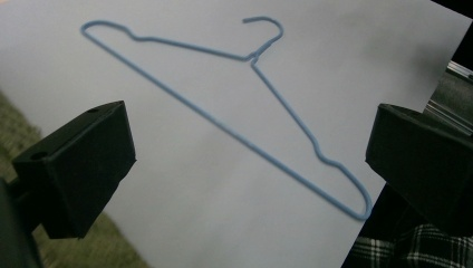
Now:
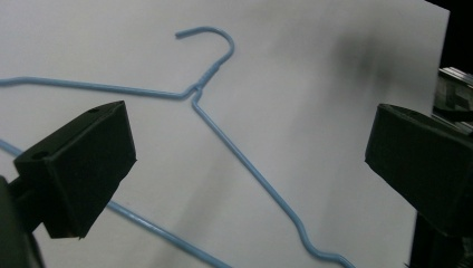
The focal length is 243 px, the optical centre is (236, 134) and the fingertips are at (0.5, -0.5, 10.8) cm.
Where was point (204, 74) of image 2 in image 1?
[261, 46]
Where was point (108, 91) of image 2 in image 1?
[199, 49]
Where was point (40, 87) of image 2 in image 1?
[160, 43]
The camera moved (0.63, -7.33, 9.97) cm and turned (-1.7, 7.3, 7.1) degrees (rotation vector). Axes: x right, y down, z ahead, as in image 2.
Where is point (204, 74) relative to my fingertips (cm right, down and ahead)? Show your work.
In image 1: (261, 46)
Lens distortion: small
Corrected for the turn = (261, 46) rotated by (1.7, -7.3, -7.1) degrees = (219, 37)
Disparity in y = 37 - 74 = -37 px
Pixels from centre = 37 - 134 = -97 px
Depth = (focal length * move down - pixels from centre * move ahead) / disparity = (243 * (-7.33) - (-97) * 9.97) / (-37) = (-1781.19 - (-967.09)) / (-37) = -814.1 / (-37) = 22.0 cm
Right of the camera = (x - centre x) * depth / focal length = (204 - 236) * 22.0 / 243 = -2.9 cm
Down from the camera = (y - centre y) * depth / focal length = (74 - 134) * 22.0 / 243 = -5.4 cm
From the fingertips = (right, down, depth) - fingertips = (-2.9, -5.4, 22.0) - (0.5, -0.5, 10.8) = (-3.4, -4.9, 11.2) cm
If I closed now, would that point be between the fingertips? no
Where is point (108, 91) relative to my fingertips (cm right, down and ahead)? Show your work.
In image 1: (199, 49)
Lens distortion: small
Corrected for the turn = (199, 49) rotated by (1.7, -7.3, -7.1) degrees = (155, 45)
Disparity in x = 155 - 108 = 47 px
Pixels from centre = 155 - 236 = -81 px
Depth = (focal length * move right - pixels from centre * move ahead) / disparity = (243 * 0.63 - (-81) * 9.97) / 47 = (153.09 - (-807.57)) / 47 = 960.66 / 47 = 20.4 cm
Right of the camera = (x - centre x) * depth / focal length = (108 - 236) * 20.4 / 243 = -10.7 cm
Down from the camera = (y - centre y) * depth / focal length = (91 - 134) * 20.4 / 243 = -3.6 cm
From the fingertips = (right, down, depth) - fingertips = (-10.7, -3.6, 20.4) - (0.5, -0.5, 10.8) = (-11.2, -3.1, 9.6) cm
If I closed now, would that point be between the fingertips? no
